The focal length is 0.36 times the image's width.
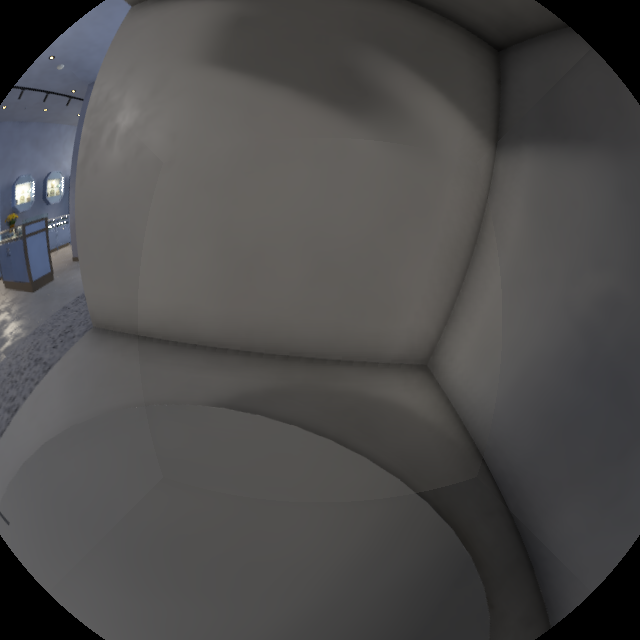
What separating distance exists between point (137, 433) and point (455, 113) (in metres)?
0.313

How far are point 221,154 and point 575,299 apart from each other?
25.4 cm

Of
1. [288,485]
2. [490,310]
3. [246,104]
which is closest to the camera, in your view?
[288,485]

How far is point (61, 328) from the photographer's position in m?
0.163

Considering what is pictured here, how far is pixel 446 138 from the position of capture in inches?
5.05

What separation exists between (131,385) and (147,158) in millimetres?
182

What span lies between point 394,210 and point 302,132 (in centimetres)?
9.1

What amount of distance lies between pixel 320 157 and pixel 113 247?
194 millimetres

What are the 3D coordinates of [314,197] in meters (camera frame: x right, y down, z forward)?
(-0.004, -0.088, 0.151)

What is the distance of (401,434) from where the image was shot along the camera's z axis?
153 millimetres

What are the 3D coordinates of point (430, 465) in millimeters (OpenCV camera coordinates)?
(78, 103, 129)

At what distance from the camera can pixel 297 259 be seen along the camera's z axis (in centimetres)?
17.3

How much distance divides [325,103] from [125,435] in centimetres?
24.0

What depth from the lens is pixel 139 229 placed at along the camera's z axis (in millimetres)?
142

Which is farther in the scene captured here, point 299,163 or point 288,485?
point 299,163

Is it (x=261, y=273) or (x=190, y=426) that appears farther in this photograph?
(x=261, y=273)

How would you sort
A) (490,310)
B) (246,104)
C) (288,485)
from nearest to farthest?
(288,485) < (246,104) < (490,310)

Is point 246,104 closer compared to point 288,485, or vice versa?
point 288,485

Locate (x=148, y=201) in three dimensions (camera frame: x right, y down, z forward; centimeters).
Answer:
(-13.7, -9.5, 13.3)

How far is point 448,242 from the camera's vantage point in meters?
0.174

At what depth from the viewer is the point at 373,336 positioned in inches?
8.44

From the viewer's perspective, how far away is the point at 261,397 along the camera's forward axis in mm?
165

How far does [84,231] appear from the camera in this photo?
12.9 centimetres
